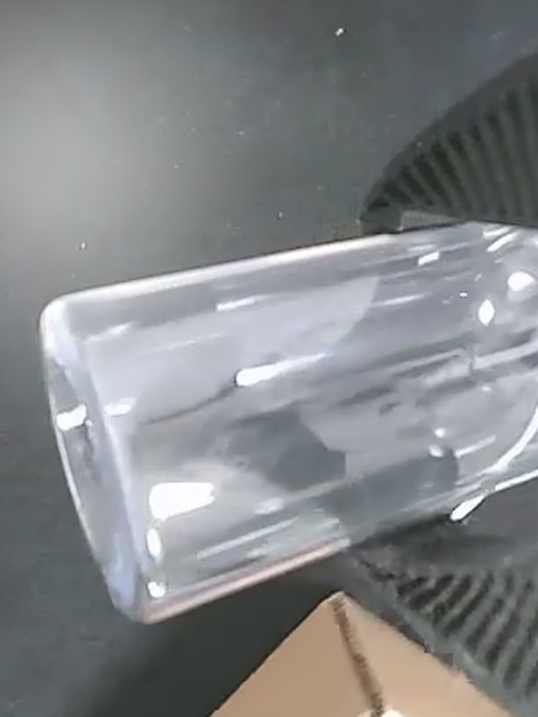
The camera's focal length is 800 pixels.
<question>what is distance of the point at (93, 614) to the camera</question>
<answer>23.7 centimeters.</answer>
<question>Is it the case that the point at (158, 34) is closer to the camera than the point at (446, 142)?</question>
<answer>No.</answer>
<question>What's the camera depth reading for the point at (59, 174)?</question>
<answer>19.3 centimeters.</answer>
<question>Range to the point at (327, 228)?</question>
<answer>20.9 centimeters.</answer>
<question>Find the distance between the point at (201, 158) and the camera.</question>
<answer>19.8 centimeters.</answer>
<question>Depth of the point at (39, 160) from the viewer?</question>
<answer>19.1 centimeters.</answer>
